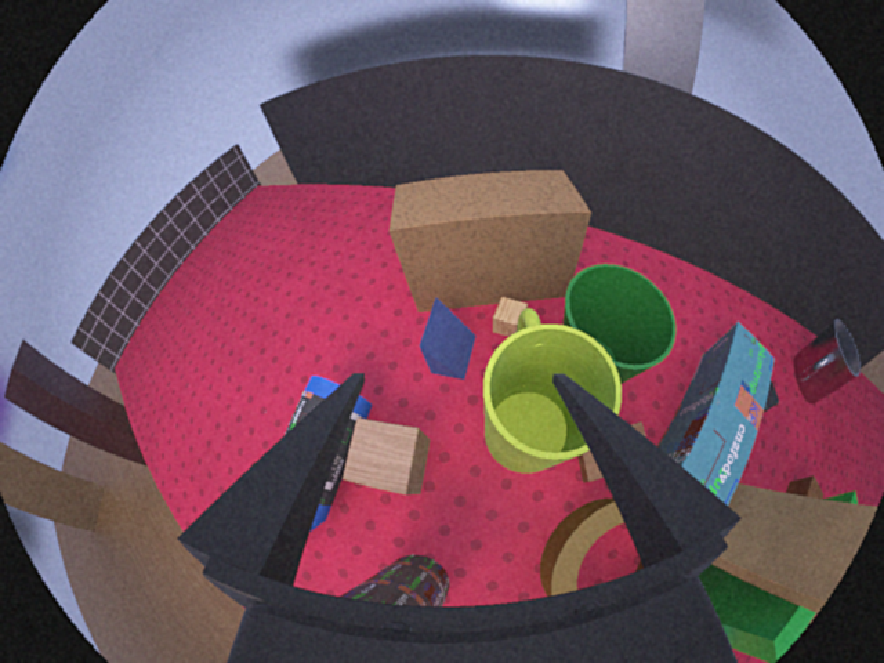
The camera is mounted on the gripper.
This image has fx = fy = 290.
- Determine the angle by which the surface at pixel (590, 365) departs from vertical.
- about 0 degrees
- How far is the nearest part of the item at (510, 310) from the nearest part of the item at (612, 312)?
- about 4 centimeters
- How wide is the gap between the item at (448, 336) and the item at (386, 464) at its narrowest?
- about 6 centimeters
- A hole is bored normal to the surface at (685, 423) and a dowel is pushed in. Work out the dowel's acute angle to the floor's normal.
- about 90 degrees
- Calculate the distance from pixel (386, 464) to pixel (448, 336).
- about 12 centimeters
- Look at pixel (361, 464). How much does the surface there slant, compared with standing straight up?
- about 90 degrees
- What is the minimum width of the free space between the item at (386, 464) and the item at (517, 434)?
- about 5 centimeters
